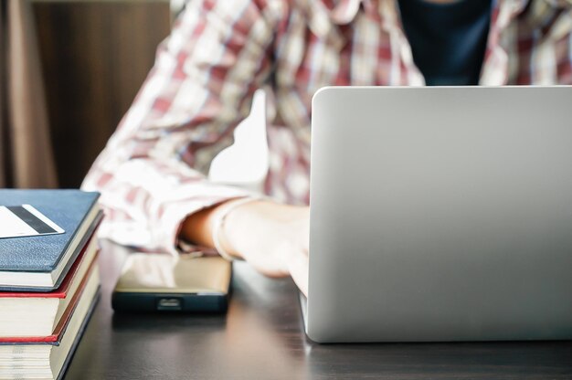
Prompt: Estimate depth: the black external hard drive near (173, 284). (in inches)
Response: 28.2in

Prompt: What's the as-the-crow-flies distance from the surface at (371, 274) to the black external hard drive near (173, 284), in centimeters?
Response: 16.1cm

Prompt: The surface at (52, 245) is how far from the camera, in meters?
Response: 0.619m

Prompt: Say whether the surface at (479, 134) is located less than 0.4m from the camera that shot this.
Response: No

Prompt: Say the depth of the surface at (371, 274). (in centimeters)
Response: 62.5cm

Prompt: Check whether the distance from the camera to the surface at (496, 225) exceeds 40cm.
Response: Yes

